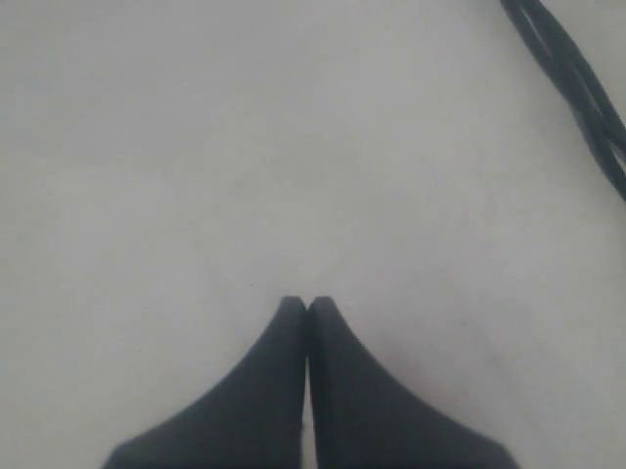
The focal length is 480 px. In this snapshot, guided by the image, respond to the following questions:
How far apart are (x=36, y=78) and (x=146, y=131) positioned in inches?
4.46

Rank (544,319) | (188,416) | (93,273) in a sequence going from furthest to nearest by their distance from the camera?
(93,273) → (544,319) → (188,416)

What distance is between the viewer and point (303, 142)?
322 millimetres

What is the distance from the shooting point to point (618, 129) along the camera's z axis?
0.276 meters

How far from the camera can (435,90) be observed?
313 millimetres

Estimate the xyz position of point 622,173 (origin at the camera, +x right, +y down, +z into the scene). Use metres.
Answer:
(0.173, -0.022, 0.271)

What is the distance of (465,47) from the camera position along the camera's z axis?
318 mm

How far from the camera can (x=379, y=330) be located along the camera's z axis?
0.903 ft

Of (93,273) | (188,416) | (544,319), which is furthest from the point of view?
(93,273)

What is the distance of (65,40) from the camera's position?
38.9 cm

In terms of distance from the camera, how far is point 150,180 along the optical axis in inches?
13.28

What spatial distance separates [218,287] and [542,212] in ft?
0.648

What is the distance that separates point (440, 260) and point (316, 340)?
19.9cm

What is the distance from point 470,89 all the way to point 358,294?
14.9 cm

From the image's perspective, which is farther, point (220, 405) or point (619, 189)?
point (619, 189)

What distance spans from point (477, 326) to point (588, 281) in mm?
63

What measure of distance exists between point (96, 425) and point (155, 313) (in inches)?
2.90

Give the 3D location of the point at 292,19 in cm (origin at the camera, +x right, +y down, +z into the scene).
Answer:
(-1.3, -14.1, 35.2)

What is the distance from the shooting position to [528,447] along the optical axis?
24.4 cm

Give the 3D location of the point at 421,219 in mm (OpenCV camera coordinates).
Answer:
(66, 4, 290)

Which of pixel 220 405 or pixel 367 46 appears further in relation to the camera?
pixel 367 46

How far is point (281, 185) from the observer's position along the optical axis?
0.316m
